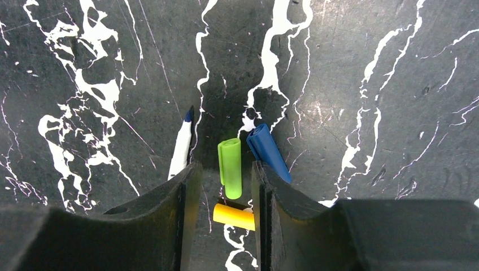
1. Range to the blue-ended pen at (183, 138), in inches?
5.9 inches
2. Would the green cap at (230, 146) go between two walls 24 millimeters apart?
Yes
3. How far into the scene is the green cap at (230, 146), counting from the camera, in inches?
5.7 inches
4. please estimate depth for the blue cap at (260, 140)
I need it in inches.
5.6 inches
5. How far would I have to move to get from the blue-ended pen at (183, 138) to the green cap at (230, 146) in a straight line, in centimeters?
2.9 centimeters
